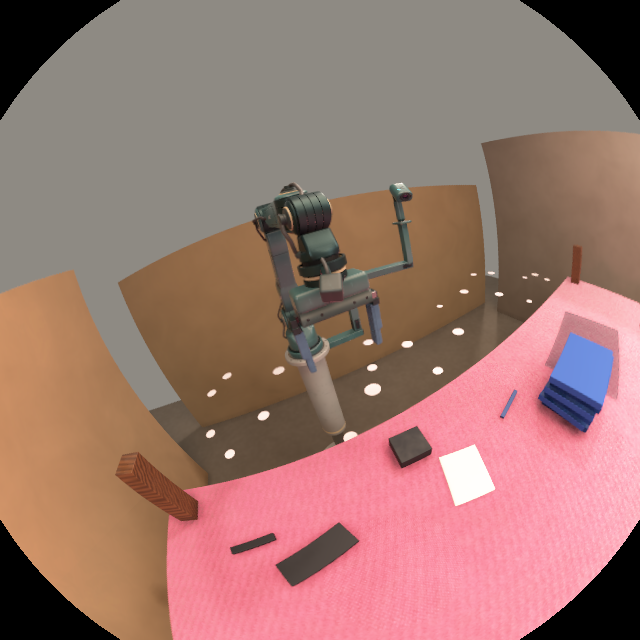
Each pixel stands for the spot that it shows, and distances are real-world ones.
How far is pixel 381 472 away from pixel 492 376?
51.0 cm

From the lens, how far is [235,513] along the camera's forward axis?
43.5 cm

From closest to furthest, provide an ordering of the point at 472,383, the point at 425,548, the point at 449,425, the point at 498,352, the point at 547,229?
the point at 425,548, the point at 449,425, the point at 472,383, the point at 498,352, the point at 547,229

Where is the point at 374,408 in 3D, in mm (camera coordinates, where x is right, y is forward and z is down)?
(416, 1610, 675)

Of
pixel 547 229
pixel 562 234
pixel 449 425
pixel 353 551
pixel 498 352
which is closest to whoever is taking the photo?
pixel 353 551

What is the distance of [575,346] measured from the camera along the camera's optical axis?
39.2 cm

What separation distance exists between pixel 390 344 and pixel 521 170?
2.221m

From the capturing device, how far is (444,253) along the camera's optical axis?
198.5 cm

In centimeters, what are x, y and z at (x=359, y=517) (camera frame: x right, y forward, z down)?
(9.2, 38.4, 46.1)

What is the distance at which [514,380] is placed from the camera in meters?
0.562

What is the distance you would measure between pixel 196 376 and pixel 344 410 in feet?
4.054

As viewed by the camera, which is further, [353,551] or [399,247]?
[399,247]

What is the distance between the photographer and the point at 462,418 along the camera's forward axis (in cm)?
53.9

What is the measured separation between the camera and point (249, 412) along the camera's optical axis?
190.8cm

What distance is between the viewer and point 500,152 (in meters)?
1.266

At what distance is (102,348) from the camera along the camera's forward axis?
0.807m

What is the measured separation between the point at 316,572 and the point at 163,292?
1.739 m

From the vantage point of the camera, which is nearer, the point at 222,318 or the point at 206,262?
the point at 206,262

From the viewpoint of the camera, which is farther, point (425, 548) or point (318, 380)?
point (318, 380)

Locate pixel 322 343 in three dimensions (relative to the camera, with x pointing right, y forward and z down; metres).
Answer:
(0.009, 0.843, 0.088)

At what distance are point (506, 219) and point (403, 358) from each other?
184.0 cm

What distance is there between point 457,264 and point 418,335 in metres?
0.892

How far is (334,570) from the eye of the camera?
0.269m
